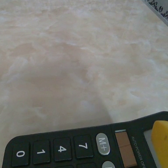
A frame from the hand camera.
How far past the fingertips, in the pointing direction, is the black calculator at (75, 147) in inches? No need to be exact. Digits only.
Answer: 1
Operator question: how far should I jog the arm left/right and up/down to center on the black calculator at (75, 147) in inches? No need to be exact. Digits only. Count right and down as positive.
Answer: (+0, +2)
